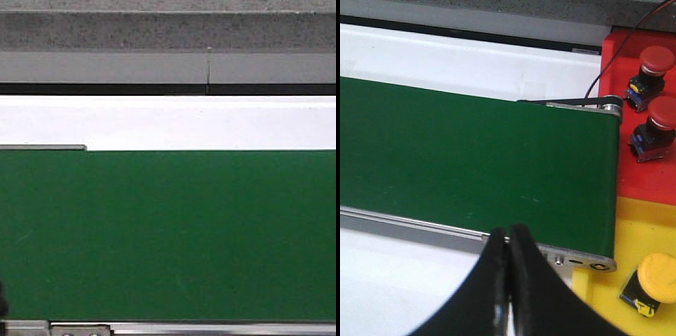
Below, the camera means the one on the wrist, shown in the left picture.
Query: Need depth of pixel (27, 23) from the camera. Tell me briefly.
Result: It's roughly 56.4 cm from the lens.
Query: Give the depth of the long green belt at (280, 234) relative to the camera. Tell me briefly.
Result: Its depth is about 38.3 cm.
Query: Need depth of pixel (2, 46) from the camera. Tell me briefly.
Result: I'd say 58.7 cm.
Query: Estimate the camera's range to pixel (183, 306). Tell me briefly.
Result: The camera is 34.4 cm from pixel (183, 306).
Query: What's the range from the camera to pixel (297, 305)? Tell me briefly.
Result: I'd estimate 34.2 cm.
